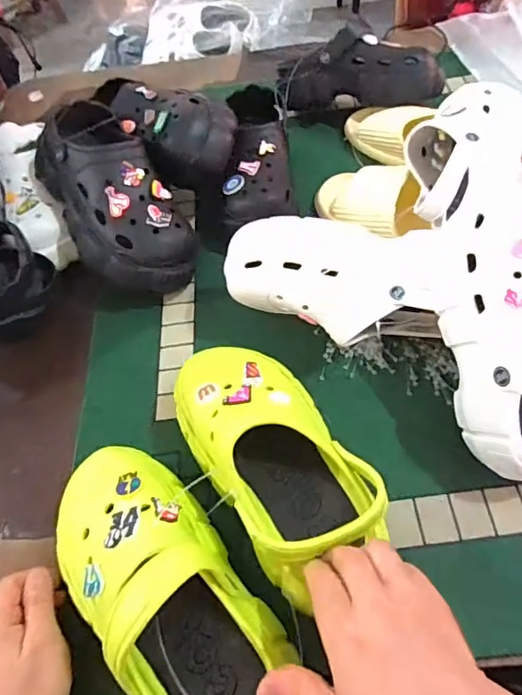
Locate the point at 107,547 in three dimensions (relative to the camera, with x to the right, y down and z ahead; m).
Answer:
(-0.109, 0.142, 0.376)

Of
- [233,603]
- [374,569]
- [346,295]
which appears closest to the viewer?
[374,569]

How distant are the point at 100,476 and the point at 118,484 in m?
0.022

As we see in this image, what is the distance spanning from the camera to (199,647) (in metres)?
0.369

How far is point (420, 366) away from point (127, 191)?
0.378 metres

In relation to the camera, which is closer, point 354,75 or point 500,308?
point 500,308

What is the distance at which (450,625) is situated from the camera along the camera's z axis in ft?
0.977

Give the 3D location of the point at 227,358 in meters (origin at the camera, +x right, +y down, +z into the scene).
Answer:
(-0.031, 0.009, 0.482)

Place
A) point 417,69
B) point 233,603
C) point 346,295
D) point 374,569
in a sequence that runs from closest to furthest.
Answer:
point 374,569, point 233,603, point 346,295, point 417,69

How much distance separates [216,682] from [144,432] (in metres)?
0.244

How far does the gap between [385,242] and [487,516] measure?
267 mm

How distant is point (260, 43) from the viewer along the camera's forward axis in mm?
1098

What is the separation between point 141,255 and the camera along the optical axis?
0.575 metres

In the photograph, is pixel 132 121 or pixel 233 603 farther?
pixel 132 121

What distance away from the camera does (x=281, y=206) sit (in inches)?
23.94

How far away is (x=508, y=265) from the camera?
0.398 meters

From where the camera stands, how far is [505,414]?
39.6cm

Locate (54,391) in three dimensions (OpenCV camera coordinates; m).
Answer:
(-0.236, 0.049, 0.600)

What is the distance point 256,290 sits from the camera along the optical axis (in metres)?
0.506

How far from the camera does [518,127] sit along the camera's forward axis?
1.750ft

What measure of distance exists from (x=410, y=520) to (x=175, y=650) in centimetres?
21.6

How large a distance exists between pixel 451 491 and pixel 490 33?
785mm
